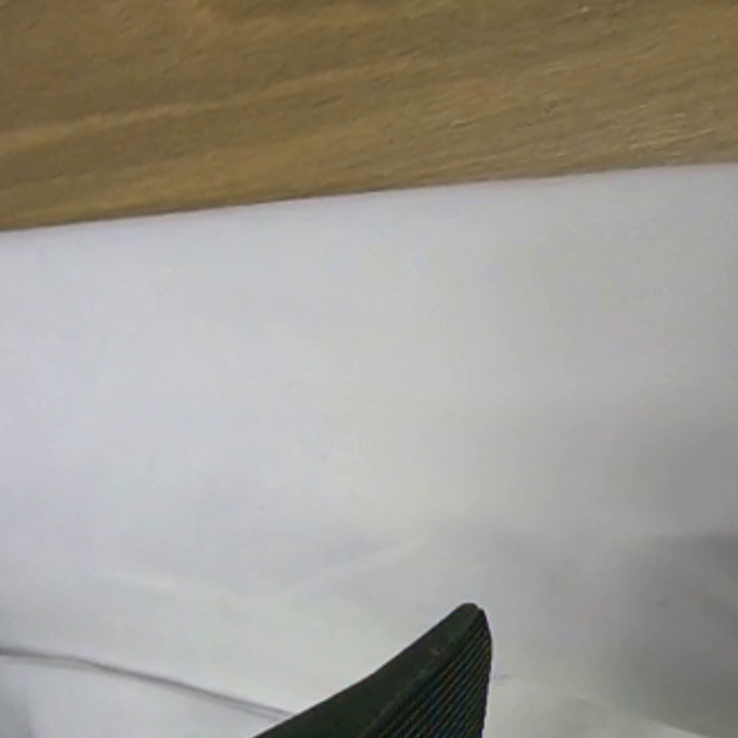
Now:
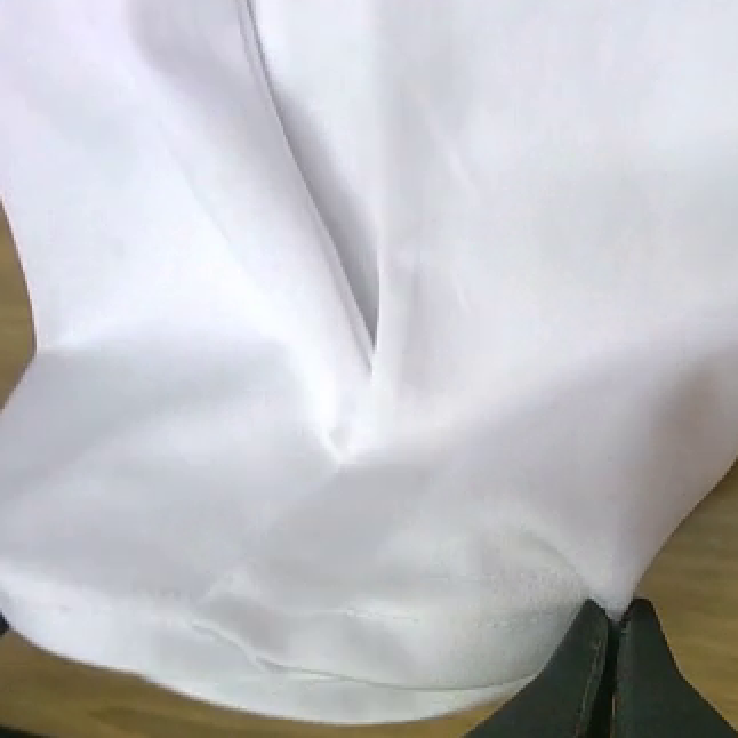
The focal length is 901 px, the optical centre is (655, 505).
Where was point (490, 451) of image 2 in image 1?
out of view
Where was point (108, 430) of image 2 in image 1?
out of view
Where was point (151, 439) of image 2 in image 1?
out of view
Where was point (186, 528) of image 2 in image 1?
out of view
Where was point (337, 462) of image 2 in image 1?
out of view
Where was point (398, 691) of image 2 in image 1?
out of view
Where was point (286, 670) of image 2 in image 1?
out of view
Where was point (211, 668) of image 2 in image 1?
out of view
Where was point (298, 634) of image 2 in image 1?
out of view
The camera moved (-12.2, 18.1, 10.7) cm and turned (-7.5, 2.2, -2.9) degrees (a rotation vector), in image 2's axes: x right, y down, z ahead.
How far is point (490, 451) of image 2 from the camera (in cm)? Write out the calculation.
Same point in image 1: out of view, so can't triangulate
Depth ~ 19.9 cm
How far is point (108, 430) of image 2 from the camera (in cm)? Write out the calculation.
Same point in image 1: out of view, so can't triangulate
Depth ~ 22.3 cm
